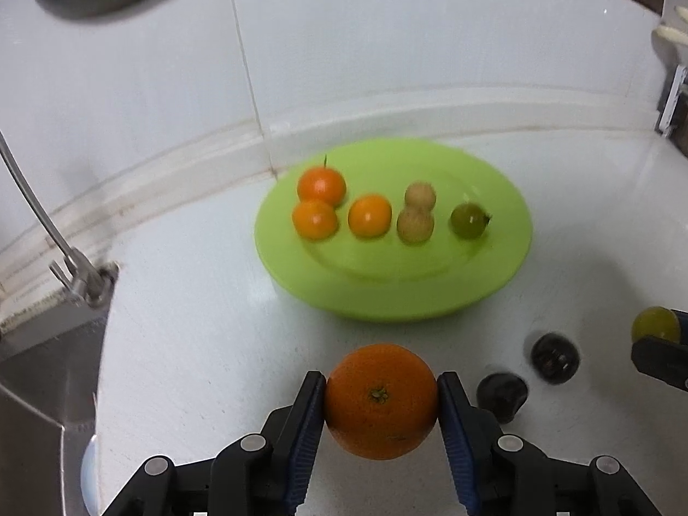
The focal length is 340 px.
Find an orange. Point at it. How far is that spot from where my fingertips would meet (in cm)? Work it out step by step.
Where the fingertips would meet: at (380, 382), depth ~ 13.1 cm
Orange: at (380, 398), depth ~ 9.6 cm
Forward = object depth - fingertip depth = 9.6 - 13.1 = -3.5 cm
Right of the fingertips ~ 0.0 cm
Down from the fingertips ~ -0.4 cm
Distance = sqrt(forward**2 + right**2 + down**2) = sqrt((-3.5)**2 + 0.0**2 + (-0.4)**2) = 3.5 cm
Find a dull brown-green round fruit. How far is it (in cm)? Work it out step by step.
Location: (413, 223)
Edges: (396, 222), (433, 230)
Size in pixels = sqrt((433 - 396)**2 + (230 - 222)**2) = 38 px
True size ~ 2.6 cm
Depth = focal length * true size / size in pixels = 340 * 2.6 / 38 = 23.3 cm
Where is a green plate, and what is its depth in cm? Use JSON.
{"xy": [374, 280], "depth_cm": 22.3}
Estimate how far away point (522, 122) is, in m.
0.373
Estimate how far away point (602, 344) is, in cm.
19.1
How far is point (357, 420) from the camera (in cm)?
9.5
